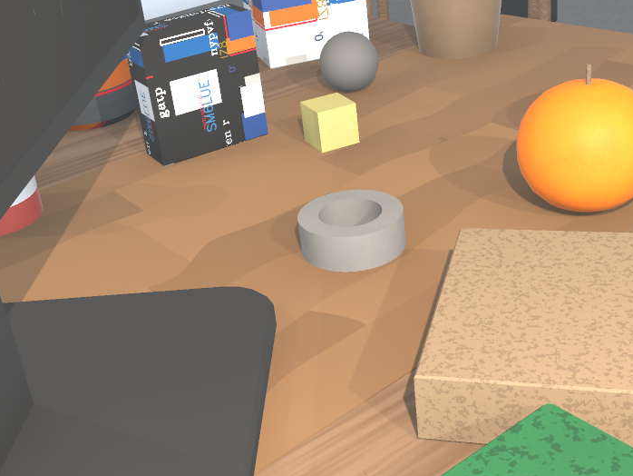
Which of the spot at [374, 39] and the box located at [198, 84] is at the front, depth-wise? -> The box located at [198, 84] is the nearer one.
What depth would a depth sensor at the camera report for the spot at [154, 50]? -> 22.5 inches.
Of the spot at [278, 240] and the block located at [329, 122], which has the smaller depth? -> The spot at [278, 240], it seems.
